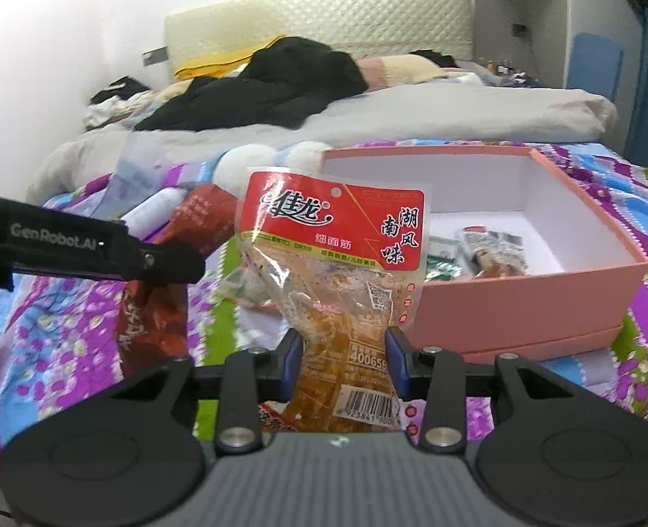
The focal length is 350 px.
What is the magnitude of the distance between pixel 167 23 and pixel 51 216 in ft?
7.276

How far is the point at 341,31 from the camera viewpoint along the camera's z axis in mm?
1666

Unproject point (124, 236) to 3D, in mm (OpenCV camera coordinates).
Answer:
(-75, -10, 117)

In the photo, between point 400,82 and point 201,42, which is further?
point 201,42

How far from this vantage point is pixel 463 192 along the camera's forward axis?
0.525 metres

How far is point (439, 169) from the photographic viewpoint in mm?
506

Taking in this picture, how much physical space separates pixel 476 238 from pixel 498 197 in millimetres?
127

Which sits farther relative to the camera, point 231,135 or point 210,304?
point 231,135

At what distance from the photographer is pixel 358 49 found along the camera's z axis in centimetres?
172.7

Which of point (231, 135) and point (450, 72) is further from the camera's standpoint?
point (450, 72)

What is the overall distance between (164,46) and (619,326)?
2.390 metres

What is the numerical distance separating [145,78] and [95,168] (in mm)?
1509

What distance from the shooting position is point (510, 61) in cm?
175.3

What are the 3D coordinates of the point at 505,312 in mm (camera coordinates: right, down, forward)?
(151, 42, 265)

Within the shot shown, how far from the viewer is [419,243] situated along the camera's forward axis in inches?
6.62

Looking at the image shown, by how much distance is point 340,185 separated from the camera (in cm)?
17.1

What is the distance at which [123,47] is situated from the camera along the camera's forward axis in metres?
1.649

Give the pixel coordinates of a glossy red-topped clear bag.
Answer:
[336,253]
